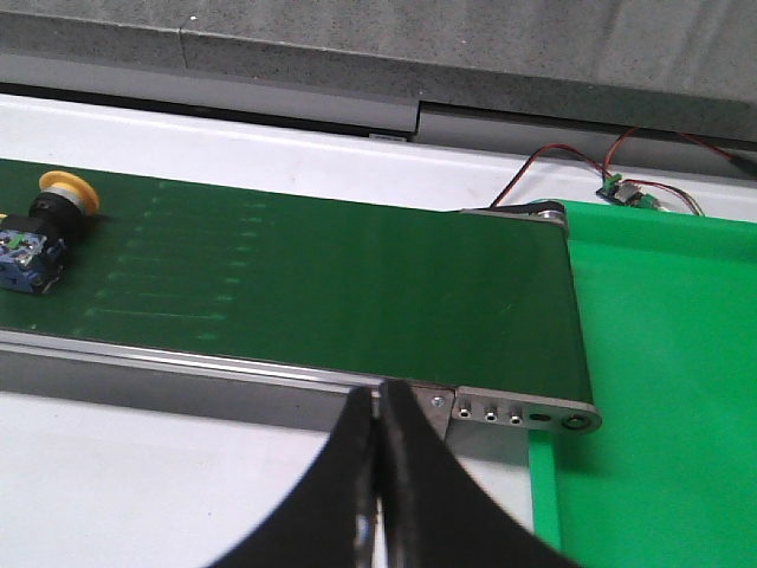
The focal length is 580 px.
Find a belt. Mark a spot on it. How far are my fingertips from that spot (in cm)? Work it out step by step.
Where the fingertips would meet: at (389, 430), depth ≈ 11.7 cm
Belt: at (355, 284), depth ≈ 37.2 cm
Ahead = object depth - fingertip depth = 37.2 - 11.7 = 25.5 cm
Right of the fingertips ≈ -1.5 cm
Down from the fingertips ≈ -2.3 cm
Distance = sqrt(ahead^2 + right^2 + down^2) = sqrt(25.5^2 + (-1.5)^2 + (-2.3)^2) = 25.6 cm
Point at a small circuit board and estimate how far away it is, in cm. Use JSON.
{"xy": [621, 189], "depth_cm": 55.0}
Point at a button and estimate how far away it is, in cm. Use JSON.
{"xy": [39, 233], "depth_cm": 35.0}
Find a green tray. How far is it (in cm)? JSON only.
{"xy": [662, 379], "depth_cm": 41.5}
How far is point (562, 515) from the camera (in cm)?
34.4
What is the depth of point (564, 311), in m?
0.366
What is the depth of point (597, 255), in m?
0.500
